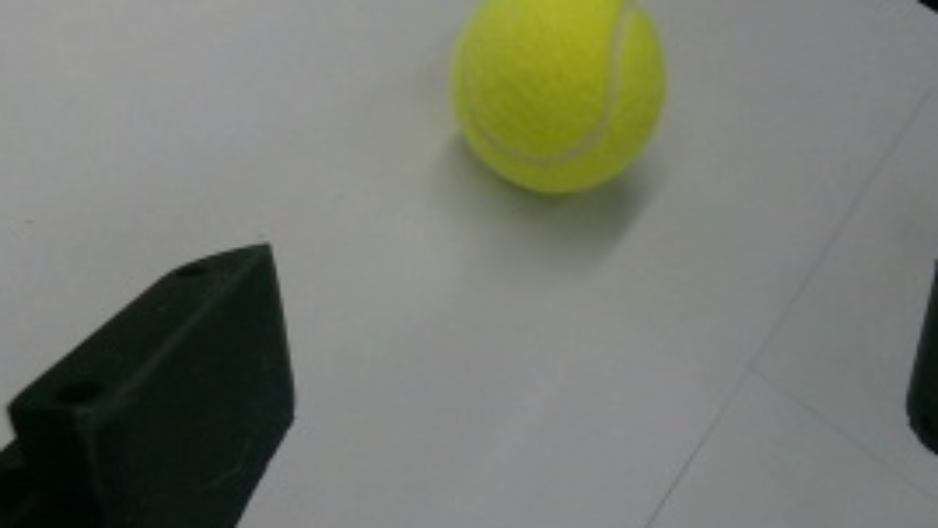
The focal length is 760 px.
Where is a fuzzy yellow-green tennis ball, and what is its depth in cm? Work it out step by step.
Pixel: (561, 71)
Opposite edges: (453, 78), (663, 78)
Apparent size = 663 − 453 = 210 px
Physical size ≈ 6.2 cm
Distance = focal length × physical size / apparent size = 760 × 6.2 / 210 = 22.4 cm
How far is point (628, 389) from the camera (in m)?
0.228
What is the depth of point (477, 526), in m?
0.197
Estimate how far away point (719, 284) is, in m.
0.256
